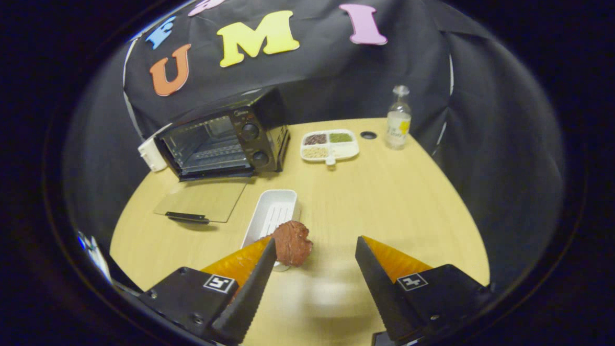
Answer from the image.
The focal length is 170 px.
Input: Report the depth value at pixel (265, 82). (Unit: inches) Answer in a sentence.
Output: The camera is separated from pixel (265, 82) by 22.8 inches.
Input: Find the white divided dish and give the pixel. Write "not visible" for anything that's not in the picture.
Output: (329, 145)
Input: what is distance between the black toaster oven at (227, 140) and pixel (191, 255)
(Unit: inches) Answer in a sentence. Write "not visible" for anything that's not in the picture.
Output: The black toaster oven at (227, 140) and pixel (191, 255) are 16.7 inches apart.
Input: Give a pixel on the table, and its distance along the optical axis in inches. Write "not visible" for anything that's not in the picture.
Output: (406, 203), 11.0 inches
Input: Find a white tray. Give the pixel, then the depth in inches. Write "not visible" for anything that's not in the picture.
Output: (270, 216), 11.8 inches
